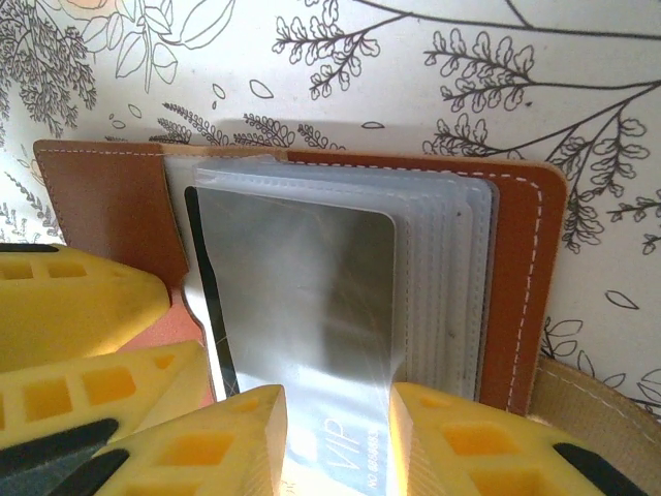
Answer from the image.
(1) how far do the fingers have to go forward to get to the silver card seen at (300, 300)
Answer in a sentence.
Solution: To be level with the silver card seen at (300, 300), the gripper must still advance 1.0 cm.
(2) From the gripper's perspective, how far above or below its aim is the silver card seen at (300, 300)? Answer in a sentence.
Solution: In the wrist camera image, the vertical offset of the silver card seen at (300, 300) from the gripper's pointing line is 2.1 cm up.
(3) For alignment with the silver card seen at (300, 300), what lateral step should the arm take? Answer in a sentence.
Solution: Taken left-right from the claw, the silver card seen at (300, 300) is located 0.9 cm to the left.
